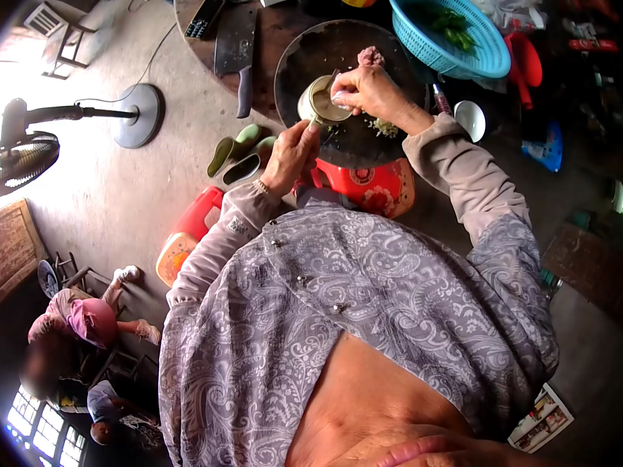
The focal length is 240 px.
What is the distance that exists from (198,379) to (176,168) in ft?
4.115

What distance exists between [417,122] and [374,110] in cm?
6.1

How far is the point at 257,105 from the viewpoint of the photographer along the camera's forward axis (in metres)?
0.497

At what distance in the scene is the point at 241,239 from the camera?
33.8 cm

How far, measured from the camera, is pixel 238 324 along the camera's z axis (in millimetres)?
201

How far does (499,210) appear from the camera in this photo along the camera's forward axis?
0.245 m

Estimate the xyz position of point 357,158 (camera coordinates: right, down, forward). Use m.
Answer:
(0.105, -0.171, 0.526)

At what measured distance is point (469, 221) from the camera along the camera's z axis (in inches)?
11.18

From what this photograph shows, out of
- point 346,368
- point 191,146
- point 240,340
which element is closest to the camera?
point 346,368

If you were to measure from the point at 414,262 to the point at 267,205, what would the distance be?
216 mm

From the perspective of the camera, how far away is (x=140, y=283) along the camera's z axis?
1283mm

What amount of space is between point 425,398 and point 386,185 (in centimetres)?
80.8

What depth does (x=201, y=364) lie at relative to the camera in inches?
6.68

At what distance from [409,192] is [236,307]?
32.32 inches

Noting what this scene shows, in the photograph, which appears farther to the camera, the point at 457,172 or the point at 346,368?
the point at 457,172

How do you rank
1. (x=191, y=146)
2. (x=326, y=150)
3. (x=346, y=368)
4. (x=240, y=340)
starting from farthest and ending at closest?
1. (x=191, y=146)
2. (x=326, y=150)
3. (x=240, y=340)
4. (x=346, y=368)

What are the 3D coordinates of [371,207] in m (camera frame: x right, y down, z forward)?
(0.221, -0.095, 0.872)

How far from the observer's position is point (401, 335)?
0.568ft

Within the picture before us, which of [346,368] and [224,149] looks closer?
[346,368]

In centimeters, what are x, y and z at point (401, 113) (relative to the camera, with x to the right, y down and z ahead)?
(11.7, -15.6, 26.9)

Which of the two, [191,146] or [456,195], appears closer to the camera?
[456,195]

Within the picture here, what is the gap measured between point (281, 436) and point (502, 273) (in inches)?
10.06

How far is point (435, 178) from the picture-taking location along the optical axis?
0.328 m
